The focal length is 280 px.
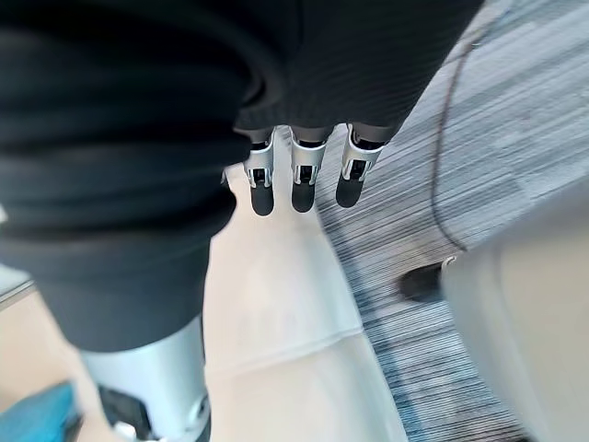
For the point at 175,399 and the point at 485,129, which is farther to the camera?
the point at 485,129

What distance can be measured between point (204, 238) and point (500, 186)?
2.022 ft

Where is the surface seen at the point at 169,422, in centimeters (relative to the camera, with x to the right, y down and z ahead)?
(-2.7, 4.4, 6.4)

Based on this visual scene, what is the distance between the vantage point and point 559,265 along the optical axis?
0.485 feet

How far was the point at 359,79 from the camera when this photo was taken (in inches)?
2.85

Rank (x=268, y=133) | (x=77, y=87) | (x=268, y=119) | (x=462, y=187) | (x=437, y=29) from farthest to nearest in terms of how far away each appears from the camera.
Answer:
(x=462, y=187) → (x=268, y=133) → (x=268, y=119) → (x=437, y=29) → (x=77, y=87)

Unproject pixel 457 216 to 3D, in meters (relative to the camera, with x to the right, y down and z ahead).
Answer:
(0.323, -0.030, 0.529)

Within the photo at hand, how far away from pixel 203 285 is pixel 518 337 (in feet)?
0.655

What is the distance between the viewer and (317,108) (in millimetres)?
82

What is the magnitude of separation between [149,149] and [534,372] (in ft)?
0.764

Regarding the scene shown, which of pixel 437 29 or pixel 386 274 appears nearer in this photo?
pixel 437 29

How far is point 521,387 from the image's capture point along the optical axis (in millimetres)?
175

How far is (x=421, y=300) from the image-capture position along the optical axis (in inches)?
20.72

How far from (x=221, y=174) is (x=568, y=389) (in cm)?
22.3

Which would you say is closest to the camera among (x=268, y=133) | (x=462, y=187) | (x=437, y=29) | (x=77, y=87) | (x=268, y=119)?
(x=77, y=87)

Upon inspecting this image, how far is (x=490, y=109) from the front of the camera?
538 millimetres

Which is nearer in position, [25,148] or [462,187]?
[25,148]

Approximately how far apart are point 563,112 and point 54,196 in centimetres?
73.3

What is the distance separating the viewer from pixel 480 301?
18.9 cm

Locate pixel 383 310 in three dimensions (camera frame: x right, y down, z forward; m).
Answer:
(0.188, 0.154, 0.549)

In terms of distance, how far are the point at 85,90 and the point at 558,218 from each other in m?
0.211

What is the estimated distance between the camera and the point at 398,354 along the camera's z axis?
1.731 ft

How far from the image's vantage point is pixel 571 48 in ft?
1.650
